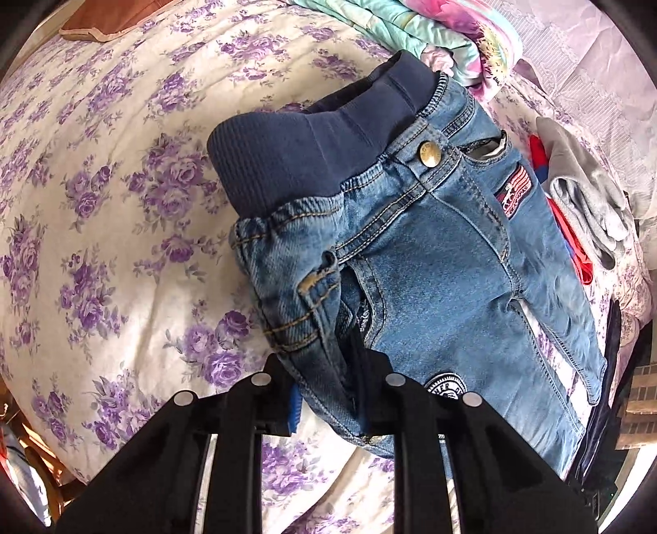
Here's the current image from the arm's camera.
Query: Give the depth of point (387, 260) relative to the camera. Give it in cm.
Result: 13.8 centimeters.
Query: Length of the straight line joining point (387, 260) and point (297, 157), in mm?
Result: 74 millimeters.
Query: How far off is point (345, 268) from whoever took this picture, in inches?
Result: 5.2 inches.
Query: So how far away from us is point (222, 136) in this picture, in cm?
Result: 8.5 centimeters.
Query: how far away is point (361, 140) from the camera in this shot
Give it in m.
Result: 0.127 meters.
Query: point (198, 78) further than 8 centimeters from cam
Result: Yes.
